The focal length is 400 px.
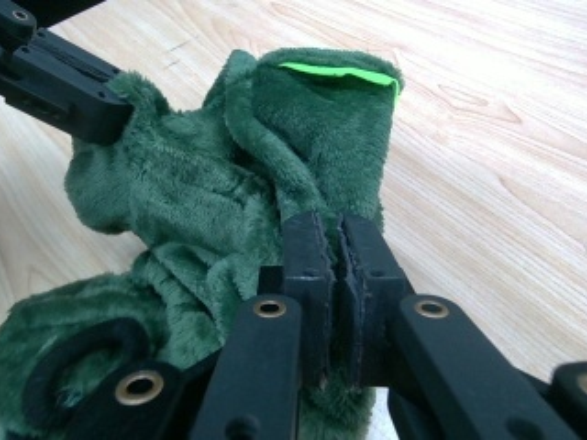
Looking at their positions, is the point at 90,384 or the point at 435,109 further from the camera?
the point at 435,109

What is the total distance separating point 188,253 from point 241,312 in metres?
0.108

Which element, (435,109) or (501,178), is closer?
(501,178)

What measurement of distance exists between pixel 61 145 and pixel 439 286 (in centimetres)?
27.8

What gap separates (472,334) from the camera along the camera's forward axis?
0.063m

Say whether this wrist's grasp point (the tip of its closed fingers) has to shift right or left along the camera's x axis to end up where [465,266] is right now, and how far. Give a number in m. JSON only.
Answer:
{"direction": "right", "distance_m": 0.078}

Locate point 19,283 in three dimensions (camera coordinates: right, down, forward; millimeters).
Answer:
(-158, 36, 227)

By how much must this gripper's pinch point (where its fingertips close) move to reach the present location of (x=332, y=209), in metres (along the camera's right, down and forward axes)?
(0.003, -0.009, 0.001)

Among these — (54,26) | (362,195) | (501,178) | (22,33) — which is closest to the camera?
(362,195)

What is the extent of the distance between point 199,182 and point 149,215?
1.16 inches

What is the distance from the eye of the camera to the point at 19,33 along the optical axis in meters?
0.145

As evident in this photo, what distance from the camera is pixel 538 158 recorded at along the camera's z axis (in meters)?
0.235

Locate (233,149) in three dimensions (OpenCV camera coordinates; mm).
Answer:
(-23, -27, 152)

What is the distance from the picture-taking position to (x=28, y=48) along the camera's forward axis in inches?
5.44

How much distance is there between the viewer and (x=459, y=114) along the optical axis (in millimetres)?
264

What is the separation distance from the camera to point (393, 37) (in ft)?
1.068

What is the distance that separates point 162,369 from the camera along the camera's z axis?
0.059 m

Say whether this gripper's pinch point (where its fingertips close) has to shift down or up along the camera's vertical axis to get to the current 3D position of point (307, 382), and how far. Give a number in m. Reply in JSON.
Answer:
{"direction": "down", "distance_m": 0.025}

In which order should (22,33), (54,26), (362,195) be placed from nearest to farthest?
(362,195) → (22,33) → (54,26)

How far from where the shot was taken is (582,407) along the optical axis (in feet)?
0.167

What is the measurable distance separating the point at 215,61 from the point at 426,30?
17.6cm

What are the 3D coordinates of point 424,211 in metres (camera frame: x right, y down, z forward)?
(0.073, -0.005, 0.223)

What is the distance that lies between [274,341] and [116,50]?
38.7 centimetres

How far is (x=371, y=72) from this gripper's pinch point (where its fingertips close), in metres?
0.054

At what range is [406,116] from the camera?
0.269m

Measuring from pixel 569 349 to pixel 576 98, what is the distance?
0.175 metres

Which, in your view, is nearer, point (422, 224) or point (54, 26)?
point (422, 224)
